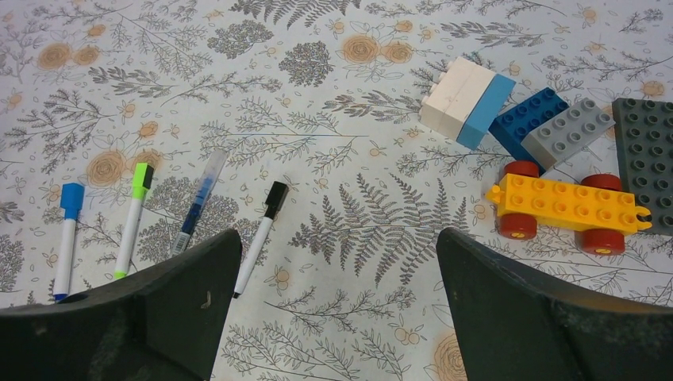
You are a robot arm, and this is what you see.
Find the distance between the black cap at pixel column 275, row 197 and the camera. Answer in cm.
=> 30.2 cm
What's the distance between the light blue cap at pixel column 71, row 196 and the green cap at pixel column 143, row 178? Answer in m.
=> 0.069 m
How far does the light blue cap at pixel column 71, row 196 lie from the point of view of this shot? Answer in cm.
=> 31.6 cm
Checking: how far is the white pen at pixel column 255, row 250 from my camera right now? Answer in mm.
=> 290 mm
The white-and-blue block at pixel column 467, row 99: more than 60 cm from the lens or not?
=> nope
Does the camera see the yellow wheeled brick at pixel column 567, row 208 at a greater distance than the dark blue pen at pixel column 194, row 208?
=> nope
